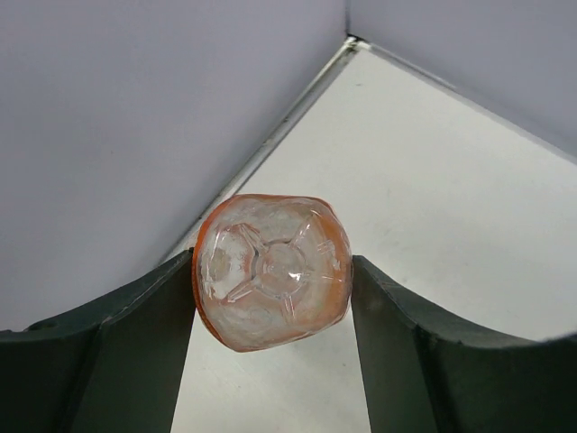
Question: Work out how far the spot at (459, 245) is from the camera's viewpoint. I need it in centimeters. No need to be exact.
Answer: 51 centimeters.

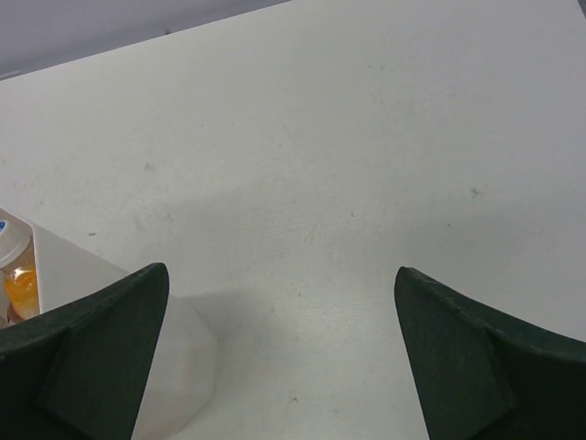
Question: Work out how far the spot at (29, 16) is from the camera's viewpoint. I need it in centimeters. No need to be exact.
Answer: 65 centimeters.

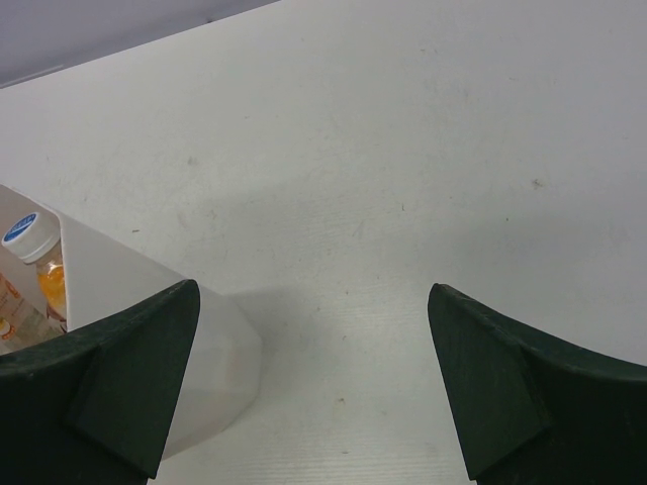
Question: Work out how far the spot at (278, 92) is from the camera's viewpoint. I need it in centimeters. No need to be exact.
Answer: 57 centimeters.

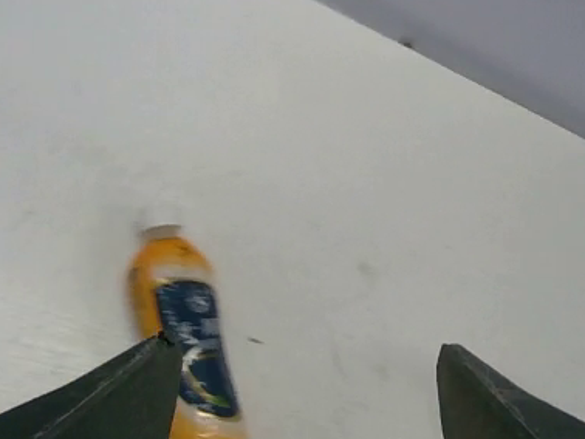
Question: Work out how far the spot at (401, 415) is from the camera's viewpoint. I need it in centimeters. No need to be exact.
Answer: 54 centimeters.

